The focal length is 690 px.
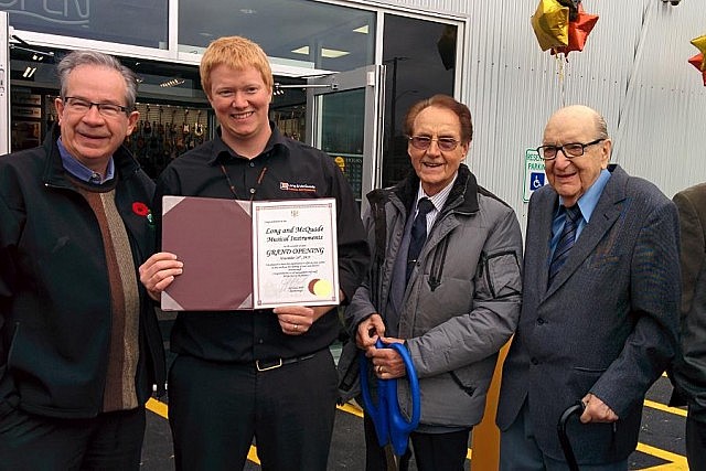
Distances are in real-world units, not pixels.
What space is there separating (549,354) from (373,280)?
76 cm

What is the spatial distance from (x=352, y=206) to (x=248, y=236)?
0.46m

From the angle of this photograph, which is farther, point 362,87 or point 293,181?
point 362,87

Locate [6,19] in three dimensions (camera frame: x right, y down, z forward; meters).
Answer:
(-2.23, -1.39, 4.41)

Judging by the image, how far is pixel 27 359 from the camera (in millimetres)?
2115

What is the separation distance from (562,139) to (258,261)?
1.17m

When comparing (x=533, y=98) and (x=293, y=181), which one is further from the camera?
(x=533, y=98)

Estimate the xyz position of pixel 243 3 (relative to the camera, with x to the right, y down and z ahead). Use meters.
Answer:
(-1.01, -2.14, 6.32)

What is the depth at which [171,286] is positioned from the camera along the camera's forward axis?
2.19 m

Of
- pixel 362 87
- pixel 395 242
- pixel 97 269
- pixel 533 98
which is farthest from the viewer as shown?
pixel 533 98

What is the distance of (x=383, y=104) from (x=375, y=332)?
3.71 m

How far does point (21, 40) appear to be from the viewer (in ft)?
16.6

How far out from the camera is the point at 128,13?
570 centimetres

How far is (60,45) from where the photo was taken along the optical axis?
534 centimetres

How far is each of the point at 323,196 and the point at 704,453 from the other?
1628 mm

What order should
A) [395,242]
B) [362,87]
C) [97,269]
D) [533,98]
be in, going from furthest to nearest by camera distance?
[533,98] → [362,87] → [395,242] → [97,269]

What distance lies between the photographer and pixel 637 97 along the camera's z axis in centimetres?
864

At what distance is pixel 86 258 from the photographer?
2178 mm

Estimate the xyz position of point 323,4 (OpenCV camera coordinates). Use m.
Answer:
(-0.28, -2.22, 6.61)

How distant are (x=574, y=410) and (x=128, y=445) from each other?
1.53 meters

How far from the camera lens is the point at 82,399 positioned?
2154 mm

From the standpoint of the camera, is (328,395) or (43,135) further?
(43,135)

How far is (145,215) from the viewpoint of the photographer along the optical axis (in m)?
2.42
